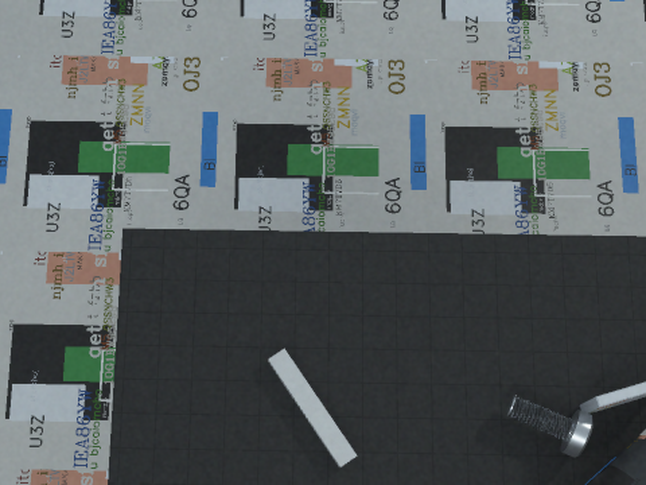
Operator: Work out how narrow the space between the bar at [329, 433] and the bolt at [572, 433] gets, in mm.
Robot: roughly 103 millimeters
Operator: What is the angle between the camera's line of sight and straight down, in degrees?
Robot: roughly 16 deg
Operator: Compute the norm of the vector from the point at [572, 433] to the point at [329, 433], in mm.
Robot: roughly 159 millimeters
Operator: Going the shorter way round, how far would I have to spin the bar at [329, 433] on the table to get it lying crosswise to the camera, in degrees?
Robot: roughly 56 deg
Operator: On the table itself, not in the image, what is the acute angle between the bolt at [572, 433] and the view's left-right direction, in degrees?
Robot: roughly 23 deg
